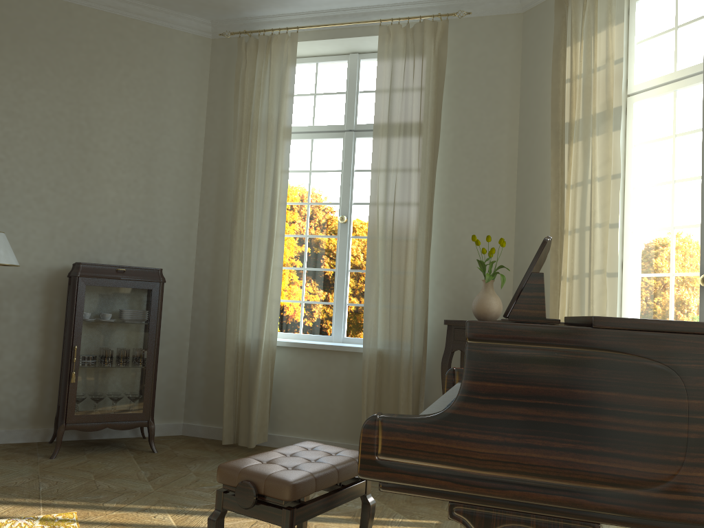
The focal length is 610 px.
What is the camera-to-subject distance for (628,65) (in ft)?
13.7

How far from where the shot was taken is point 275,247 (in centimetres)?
492

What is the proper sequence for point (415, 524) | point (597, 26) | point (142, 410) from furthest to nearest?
point (142, 410), point (597, 26), point (415, 524)

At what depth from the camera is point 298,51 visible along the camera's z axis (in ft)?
17.8

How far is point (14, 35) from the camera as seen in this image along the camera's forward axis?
473cm

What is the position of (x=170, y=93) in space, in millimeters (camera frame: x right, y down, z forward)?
(-1567, -1477, 5272)

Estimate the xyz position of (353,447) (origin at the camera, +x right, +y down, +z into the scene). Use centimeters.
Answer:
(1, 143, 475)

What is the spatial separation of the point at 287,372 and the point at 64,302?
1.85m

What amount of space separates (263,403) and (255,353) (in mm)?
405

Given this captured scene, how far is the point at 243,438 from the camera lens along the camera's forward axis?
15.8 ft

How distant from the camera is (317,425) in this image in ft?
16.0

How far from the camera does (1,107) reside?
467 centimetres

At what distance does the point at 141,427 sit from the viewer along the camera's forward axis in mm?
4968

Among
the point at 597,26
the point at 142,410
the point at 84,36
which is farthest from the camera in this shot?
the point at 84,36

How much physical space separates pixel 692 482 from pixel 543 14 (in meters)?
3.99

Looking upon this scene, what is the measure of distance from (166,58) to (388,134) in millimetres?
2103

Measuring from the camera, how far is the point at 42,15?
4821 millimetres

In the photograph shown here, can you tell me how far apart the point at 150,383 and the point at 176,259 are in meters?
1.15

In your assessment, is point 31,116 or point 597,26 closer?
point 597,26

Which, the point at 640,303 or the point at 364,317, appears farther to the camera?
the point at 364,317

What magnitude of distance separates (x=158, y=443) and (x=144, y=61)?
3.17m

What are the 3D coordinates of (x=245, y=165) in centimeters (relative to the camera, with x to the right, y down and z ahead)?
(-89, -82, 507)

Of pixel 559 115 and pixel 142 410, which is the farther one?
pixel 142 410
